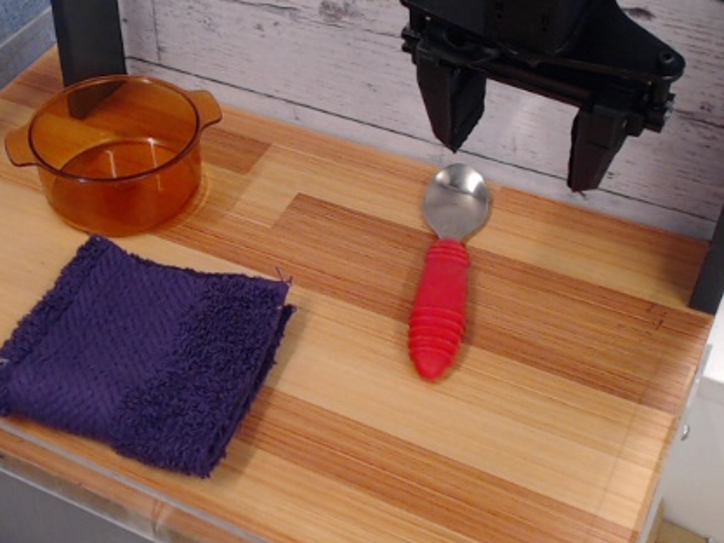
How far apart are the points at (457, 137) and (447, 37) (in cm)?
5.0
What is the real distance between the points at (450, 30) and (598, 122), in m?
0.063
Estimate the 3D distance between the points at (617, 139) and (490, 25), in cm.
6.0
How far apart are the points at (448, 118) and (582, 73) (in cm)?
5.6
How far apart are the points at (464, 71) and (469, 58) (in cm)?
1.1
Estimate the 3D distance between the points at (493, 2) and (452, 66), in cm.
3.8
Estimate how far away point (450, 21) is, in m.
0.371
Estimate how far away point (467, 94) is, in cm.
41.2
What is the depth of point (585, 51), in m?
0.354
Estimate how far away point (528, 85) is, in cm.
38.2
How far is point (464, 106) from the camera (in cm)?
41.4
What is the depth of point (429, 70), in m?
0.389
